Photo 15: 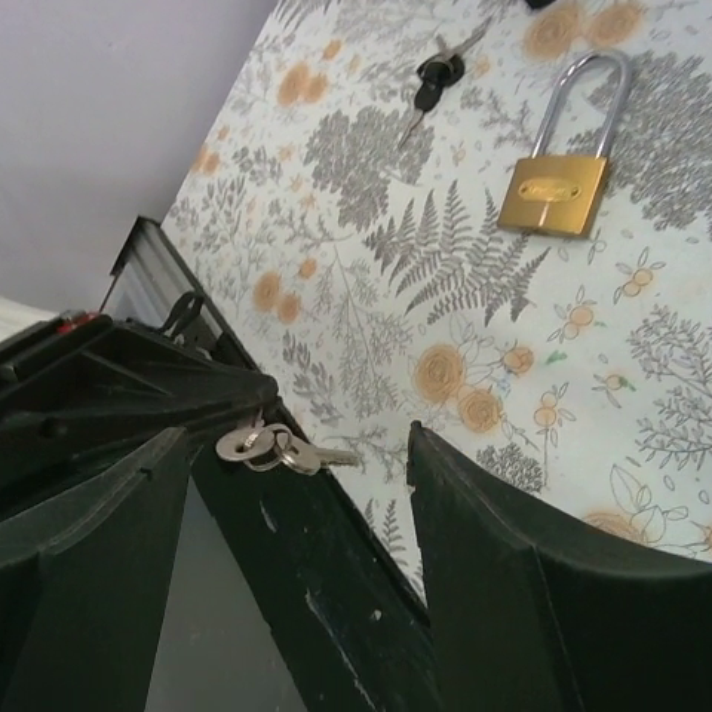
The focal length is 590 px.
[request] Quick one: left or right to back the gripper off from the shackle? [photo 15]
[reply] left
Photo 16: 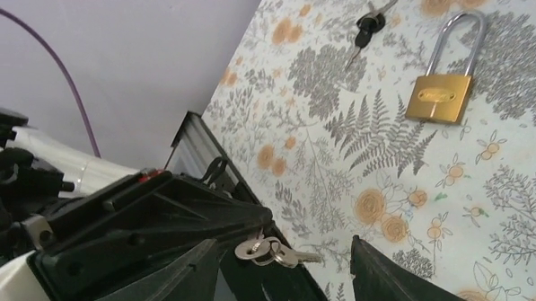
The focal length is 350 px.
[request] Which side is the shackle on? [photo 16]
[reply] right
